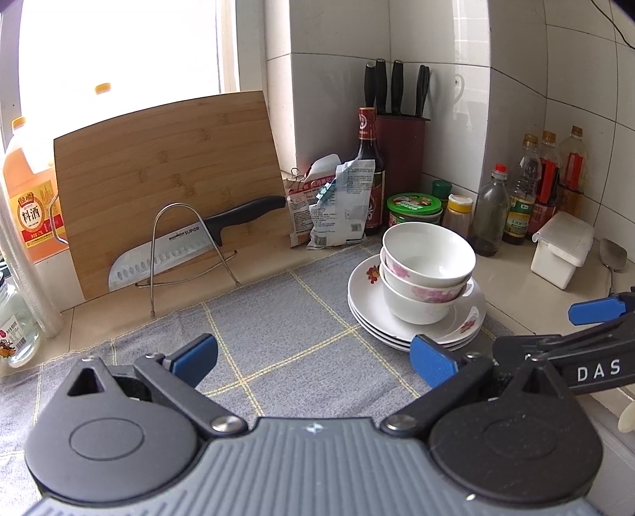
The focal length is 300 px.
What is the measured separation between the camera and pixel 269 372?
12.29 inches

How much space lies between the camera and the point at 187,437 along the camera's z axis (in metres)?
0.048

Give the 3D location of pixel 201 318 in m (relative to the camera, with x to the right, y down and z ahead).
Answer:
(-0.157, 0.072, 0.384)

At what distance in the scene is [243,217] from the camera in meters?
0.421

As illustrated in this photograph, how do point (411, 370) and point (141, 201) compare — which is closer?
point (411, 370)

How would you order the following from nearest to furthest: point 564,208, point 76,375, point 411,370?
point 76,375 < point 411,370 < point 564,208

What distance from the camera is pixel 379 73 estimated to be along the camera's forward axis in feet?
1.588

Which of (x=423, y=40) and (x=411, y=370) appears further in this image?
(x=423, y=40)

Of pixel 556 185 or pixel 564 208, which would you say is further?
pixel 564 208

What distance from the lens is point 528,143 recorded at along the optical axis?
0.431 metres

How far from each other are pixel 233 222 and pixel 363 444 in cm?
40.1

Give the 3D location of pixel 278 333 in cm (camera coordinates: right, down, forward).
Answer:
(-4.5, 8.5, 36.2)

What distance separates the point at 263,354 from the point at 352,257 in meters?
0.242

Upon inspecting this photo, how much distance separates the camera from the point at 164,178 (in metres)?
0.373

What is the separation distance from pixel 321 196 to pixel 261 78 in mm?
295

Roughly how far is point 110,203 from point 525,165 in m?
0.724

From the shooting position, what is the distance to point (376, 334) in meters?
0.311

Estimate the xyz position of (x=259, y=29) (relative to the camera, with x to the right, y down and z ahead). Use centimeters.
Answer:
(-11.2, -48.0, 45.1)

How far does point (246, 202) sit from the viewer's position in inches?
16.58

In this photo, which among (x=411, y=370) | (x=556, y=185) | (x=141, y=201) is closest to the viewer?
(x=411, y=370)

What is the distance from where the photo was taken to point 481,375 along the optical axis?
0.085 meters

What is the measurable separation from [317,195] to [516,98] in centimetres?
45.5

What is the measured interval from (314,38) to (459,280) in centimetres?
48.7
